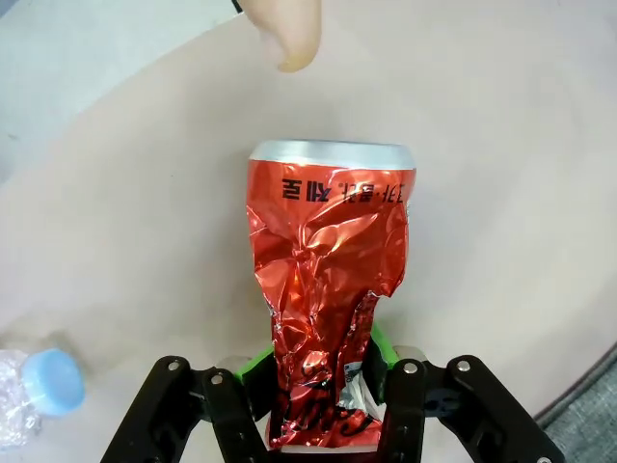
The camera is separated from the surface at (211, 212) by 14 cm.
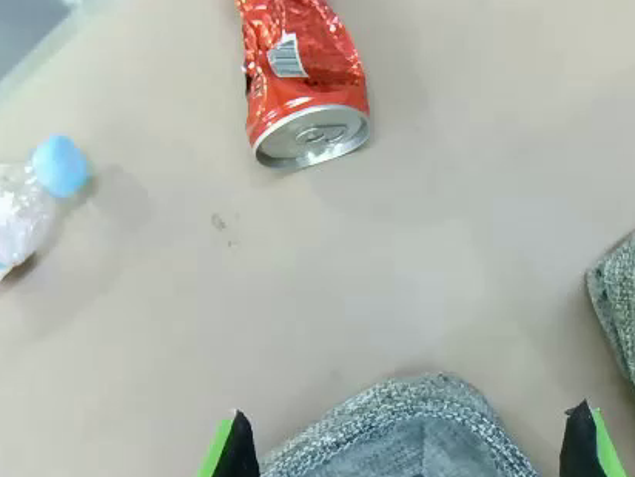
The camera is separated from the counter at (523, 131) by 24 cm.
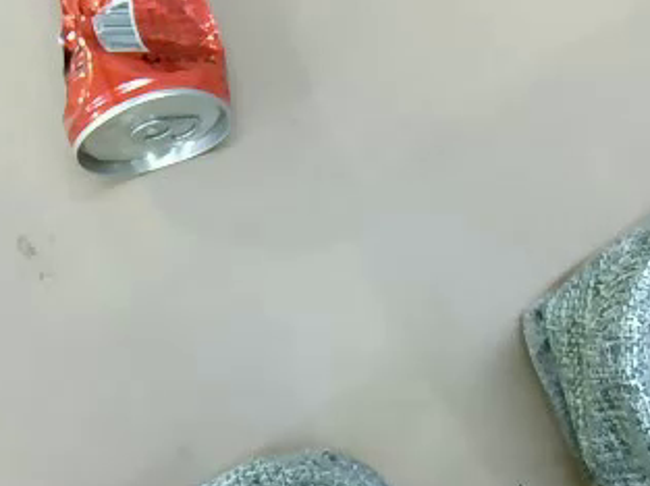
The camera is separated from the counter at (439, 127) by 26 cm.
